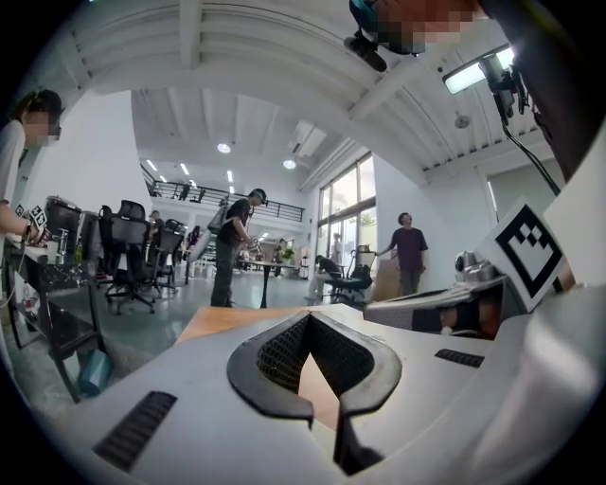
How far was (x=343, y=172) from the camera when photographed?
212.69 inches

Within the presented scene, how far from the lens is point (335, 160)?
4893 mm

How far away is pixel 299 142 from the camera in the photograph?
449.4 centimetres

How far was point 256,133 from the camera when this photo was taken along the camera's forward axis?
4.860m

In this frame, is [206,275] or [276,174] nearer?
[206,275]

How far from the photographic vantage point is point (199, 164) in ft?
17.541

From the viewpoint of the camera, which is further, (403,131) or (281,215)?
(281,215)

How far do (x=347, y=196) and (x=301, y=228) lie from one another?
9.377 ft

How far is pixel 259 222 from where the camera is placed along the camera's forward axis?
6.422 metres

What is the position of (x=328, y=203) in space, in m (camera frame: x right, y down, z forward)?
(0.969, -1.694, 6.141)

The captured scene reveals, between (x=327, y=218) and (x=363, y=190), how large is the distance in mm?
1933

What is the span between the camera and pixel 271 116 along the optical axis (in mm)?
4114

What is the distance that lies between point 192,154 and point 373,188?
25.764 feet

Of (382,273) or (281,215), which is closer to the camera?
(382,273)

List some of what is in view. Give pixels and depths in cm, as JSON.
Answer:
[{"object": "tabletop", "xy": [213, 322], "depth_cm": 55.4}]

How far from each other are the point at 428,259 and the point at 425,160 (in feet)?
5.830

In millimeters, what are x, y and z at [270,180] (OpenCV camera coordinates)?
(-1797, -3072, 6739)

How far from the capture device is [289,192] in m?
7.246
